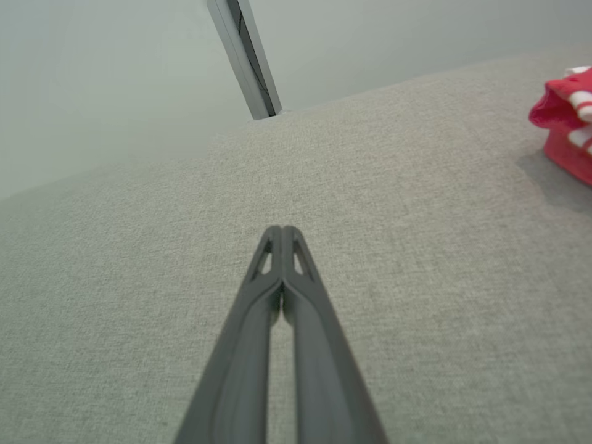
In terms of depth, which comes first from the camera: the point at 161,337 or the point at 488,306? -> point at 488,306
How far is the point at 358,161 from me, looking through this camera in cm? Digits only. -> 23.7
distance from camera to the point at 431,220 in cm? Digits only. -> 17.7
From the camera's point of view, is the point at 472,283 more than 8.4 cm away? (yes/no) -> yes
